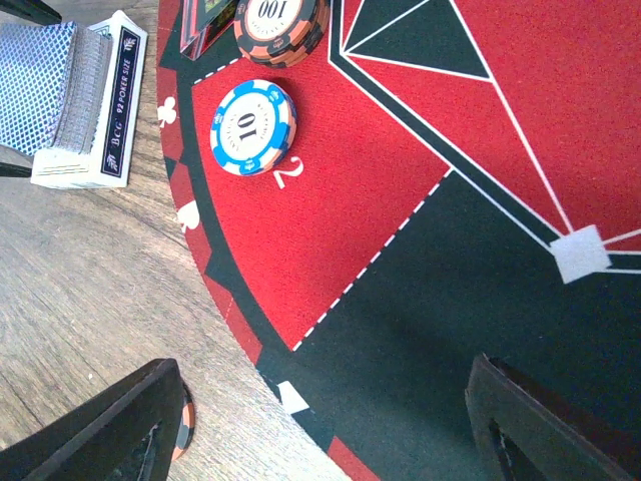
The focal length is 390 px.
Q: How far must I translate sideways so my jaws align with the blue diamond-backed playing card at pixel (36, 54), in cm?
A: Left: 14.7 cm.
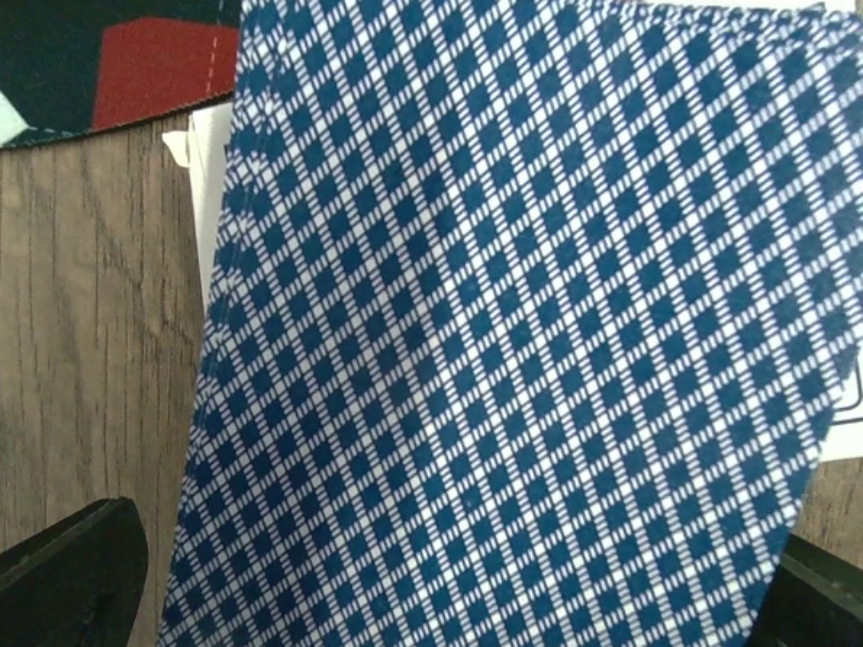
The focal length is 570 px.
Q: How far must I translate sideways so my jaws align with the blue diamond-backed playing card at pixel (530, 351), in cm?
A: Right: 1.3 cm.
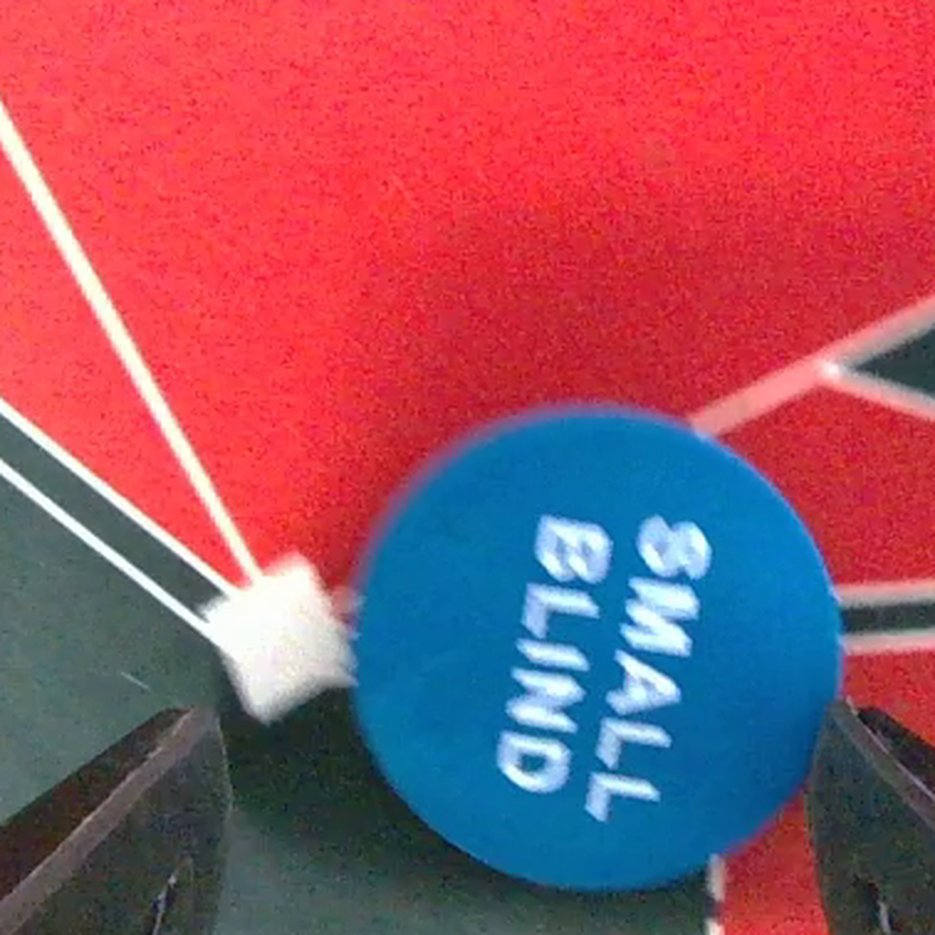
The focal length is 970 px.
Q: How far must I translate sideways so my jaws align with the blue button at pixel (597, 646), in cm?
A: Right: 0.7 cm.
